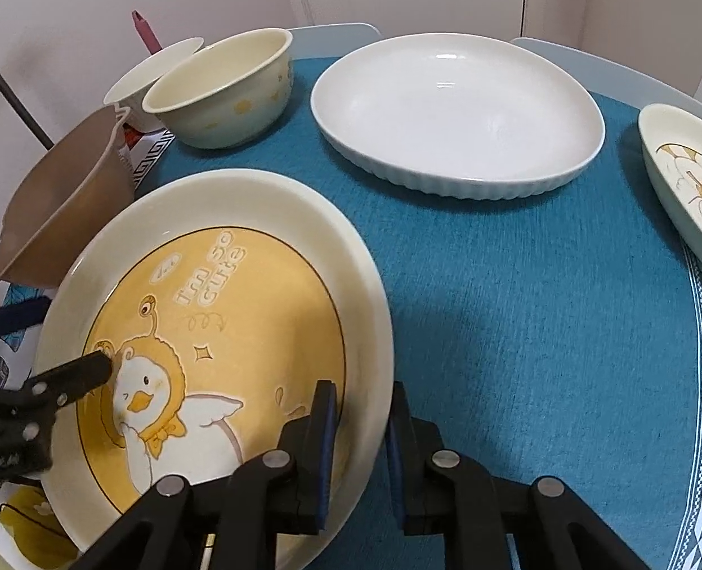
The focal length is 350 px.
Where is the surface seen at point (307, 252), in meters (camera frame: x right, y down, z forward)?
(-0.018, -0.014, 0.144)

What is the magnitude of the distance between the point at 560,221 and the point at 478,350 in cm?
8.4

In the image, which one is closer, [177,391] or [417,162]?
[177,391]

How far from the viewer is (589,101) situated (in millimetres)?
151

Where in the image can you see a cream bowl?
(221, 85)

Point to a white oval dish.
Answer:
(457, 107)

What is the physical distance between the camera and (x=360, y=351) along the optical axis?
0.373ft

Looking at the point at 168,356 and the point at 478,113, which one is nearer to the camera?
the point at 168,356

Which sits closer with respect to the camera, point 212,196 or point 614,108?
point 212,196

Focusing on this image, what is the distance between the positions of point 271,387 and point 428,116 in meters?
0.18

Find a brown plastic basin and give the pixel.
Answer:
(63, 202)

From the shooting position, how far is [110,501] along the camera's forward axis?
110mm

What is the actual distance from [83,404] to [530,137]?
29.7 cm

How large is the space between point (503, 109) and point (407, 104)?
65 mm

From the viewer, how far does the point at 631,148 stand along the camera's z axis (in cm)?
16.8

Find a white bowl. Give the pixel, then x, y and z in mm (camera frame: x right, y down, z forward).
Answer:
(152,68), at (-209, -233, 269)

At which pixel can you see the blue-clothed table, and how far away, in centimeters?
(524, 344), 12.7 centimeters

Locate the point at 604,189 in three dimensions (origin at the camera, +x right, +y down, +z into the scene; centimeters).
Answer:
(14.7, -5.8, 15.6)

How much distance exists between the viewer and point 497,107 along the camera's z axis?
19.3 cm

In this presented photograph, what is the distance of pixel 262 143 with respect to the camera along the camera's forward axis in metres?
0.22

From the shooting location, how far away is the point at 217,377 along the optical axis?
13.9cm

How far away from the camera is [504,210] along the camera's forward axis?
0.16m

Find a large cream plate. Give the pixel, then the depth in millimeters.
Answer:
[255, 281], 153 millimeters
